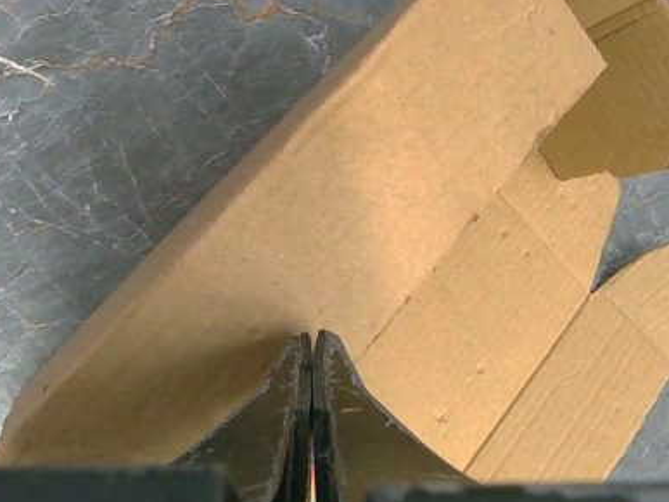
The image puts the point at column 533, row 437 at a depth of 26.8 cm.
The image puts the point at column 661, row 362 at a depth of 29.2 cm.
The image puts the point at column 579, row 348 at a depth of 27.8 cm.
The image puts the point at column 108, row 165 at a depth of 21.9 cm.
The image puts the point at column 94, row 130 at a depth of 21.8 cm.
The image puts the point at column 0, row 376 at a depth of 20.4 cm.
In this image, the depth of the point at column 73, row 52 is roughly 21.7 cm.
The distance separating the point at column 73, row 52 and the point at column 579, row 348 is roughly 22.0 cm.
